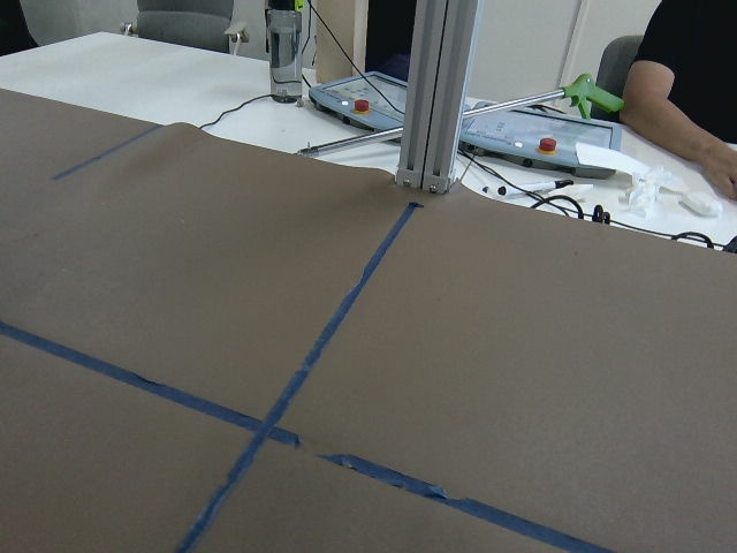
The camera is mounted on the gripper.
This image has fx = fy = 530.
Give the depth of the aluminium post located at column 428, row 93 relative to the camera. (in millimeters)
About 567 millimeters.
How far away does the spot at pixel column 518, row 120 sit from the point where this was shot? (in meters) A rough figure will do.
About 1.06 meters.
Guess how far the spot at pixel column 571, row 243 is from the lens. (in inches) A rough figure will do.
About 22 inches.
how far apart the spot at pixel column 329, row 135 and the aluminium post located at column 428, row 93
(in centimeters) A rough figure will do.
About 48 centimeters.
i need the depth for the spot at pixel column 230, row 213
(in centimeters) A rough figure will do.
About 58 centimeters.
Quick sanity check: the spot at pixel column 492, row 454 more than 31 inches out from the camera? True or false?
False.
